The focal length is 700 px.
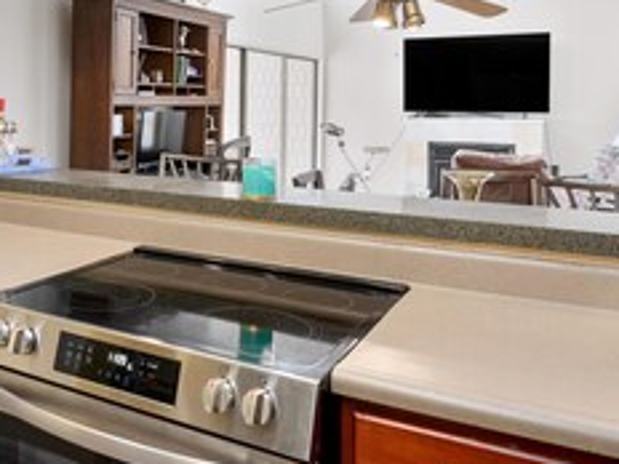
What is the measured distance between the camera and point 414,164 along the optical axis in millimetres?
7587

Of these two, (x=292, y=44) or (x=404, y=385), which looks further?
(x=292, y=44)

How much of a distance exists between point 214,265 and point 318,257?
265 millimetres

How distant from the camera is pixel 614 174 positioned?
6.49 metres

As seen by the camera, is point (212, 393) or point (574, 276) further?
point (574, 276)

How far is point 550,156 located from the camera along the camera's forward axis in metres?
7.28

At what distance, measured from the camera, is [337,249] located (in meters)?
1.80

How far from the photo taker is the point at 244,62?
645cm

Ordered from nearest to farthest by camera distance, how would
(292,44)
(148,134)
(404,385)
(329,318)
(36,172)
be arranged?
1. (404,385)
2. (329,318)
3. (36,172)
4. (148,134)
5. (292,44)

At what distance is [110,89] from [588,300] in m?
3.13

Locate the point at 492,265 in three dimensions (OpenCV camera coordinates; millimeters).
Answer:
(376, 57, 1699)

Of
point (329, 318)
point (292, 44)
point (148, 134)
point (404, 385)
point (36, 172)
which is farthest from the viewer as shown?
point (292, 44)

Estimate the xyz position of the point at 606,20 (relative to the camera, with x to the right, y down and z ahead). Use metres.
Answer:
(2.64, -2.00, 6.94)

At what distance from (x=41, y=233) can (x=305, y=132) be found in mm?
5906

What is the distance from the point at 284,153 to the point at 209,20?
2628 millimetres

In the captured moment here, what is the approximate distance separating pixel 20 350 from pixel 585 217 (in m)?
1.33

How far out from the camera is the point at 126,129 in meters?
4.42

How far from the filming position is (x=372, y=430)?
3.96ft

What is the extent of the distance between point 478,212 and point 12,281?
1.14 m

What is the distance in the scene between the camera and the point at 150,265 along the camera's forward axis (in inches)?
70.9

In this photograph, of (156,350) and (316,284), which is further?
(316,284)

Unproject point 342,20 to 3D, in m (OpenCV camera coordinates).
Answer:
(0.33, -2.38, 7.81)

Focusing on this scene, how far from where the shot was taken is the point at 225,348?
50.2 inches
